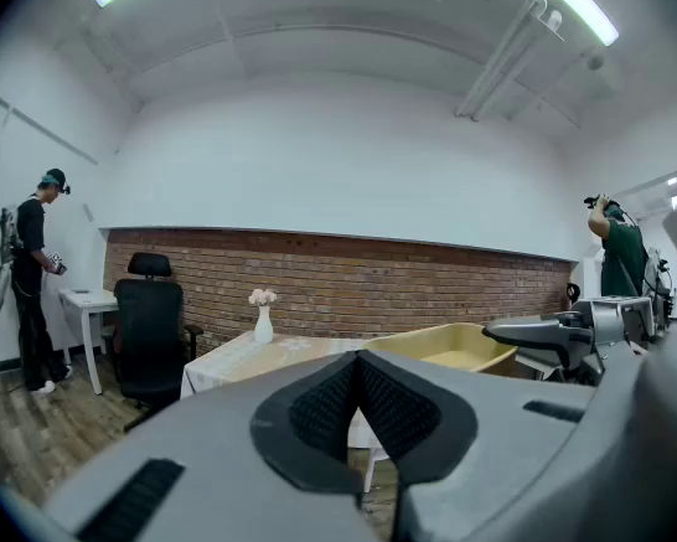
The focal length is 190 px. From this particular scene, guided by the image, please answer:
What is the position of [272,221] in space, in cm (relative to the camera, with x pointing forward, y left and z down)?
(124.9, 46.5, -34.1)

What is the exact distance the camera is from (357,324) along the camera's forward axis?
135.7 centimetres

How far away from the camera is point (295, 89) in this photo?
129.5 cm

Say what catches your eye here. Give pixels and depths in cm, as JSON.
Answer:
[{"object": "container", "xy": [450, 347], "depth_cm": 24.1}]

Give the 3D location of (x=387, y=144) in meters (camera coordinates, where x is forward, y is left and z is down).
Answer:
(1.283, -0.381, -1.014)

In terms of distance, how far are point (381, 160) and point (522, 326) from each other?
1.465m

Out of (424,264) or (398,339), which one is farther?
(424,264)

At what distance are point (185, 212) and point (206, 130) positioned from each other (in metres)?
0.807

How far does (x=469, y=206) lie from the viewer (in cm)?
127.2

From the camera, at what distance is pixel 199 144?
4.164 ft

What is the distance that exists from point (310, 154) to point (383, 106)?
33.46 inches

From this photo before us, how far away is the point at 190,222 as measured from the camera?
4.082 feet

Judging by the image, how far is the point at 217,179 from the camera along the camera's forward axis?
4.126 feet

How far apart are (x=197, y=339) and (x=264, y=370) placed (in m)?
1.107

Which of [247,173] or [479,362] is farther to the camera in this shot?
[247,173]

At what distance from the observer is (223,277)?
4.506 feet

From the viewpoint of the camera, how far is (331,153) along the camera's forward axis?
1.273 m

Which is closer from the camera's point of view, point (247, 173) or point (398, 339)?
point (398, 339)
